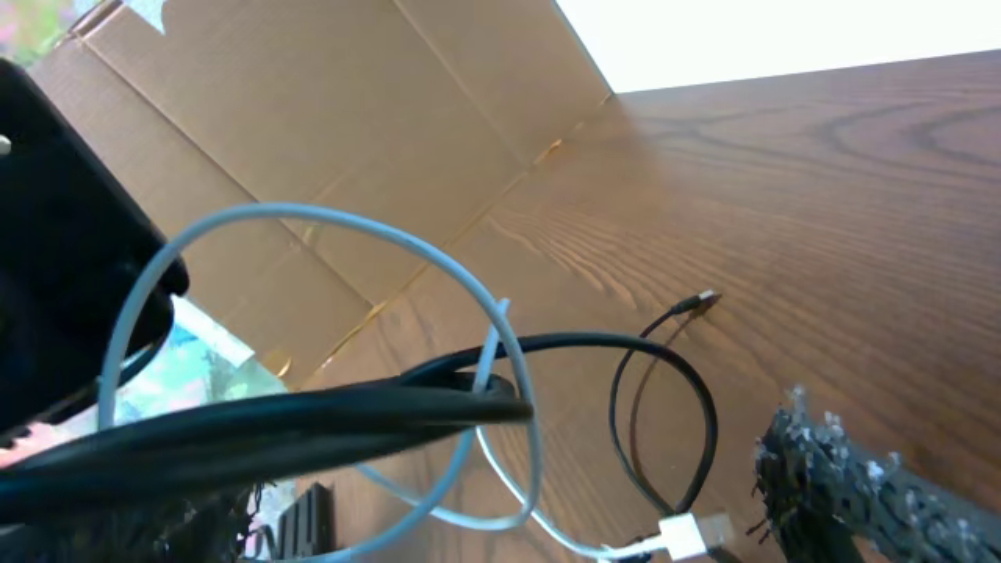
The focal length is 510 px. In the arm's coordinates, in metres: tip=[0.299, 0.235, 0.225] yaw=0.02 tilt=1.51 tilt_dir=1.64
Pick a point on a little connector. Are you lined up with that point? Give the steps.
Little connector: pixel (706, 297)
Spot straight below the gripper: below the picture
Gap right in the picture ≈ 0.048 m
Gap up in the picture ≈ 0.299 m
Picture right, in the arm's axes = (cos(yaw), sin(yaw)) = (cos(0.02), sin(0.02)) = (1.000, 0.020)
Picture up, in the arm's axes = (-sin(yaw), cos(yaw)) = (-0.020, 1.000)
Move = gap right · picture right + gap up · picture up = 0.048 · (1.000, 0.020) + 0.299 · (-0.020, 1.000) = (0.042, 0.300) m
Target = tip + move = (0.299, 0.235) + (0.042, 0.300) = (0.341, 0.535) m
Distance to move = √(0.042² + 0.300²) = 0.303 m
Lined up (within 0.02 m)? 0.303 ≥ 0.02, so no
